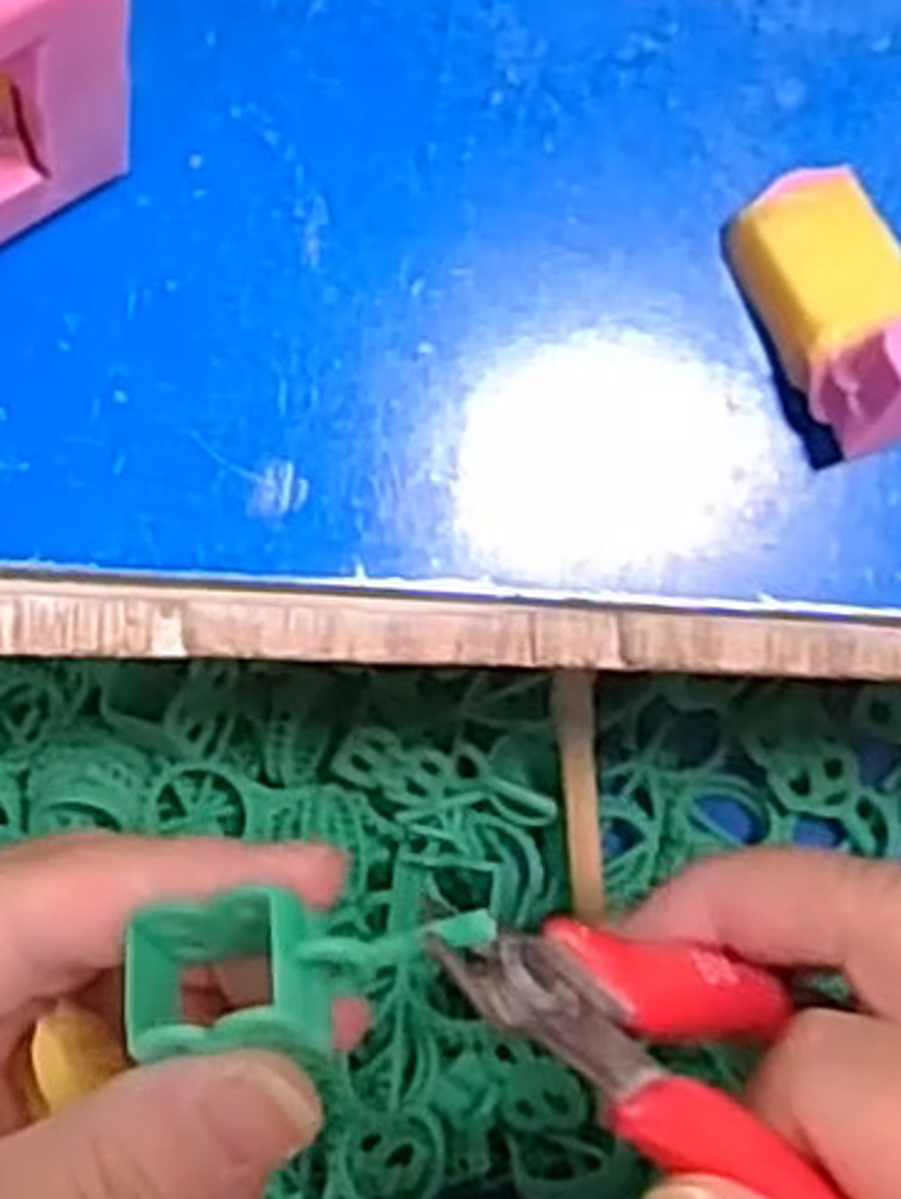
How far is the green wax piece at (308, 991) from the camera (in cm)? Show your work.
Opposite edges: (124, 931), (490, 940)
True size ≈ 4.5 cm
Apparent size = √((490 − 124)² + (940 − 931)²) = 366 px
Focal length ≈ 1690 px
Distance = focal length × true size ÷ apparent size = 1690 × 4.5 ÷ 366 = 20.8 cm
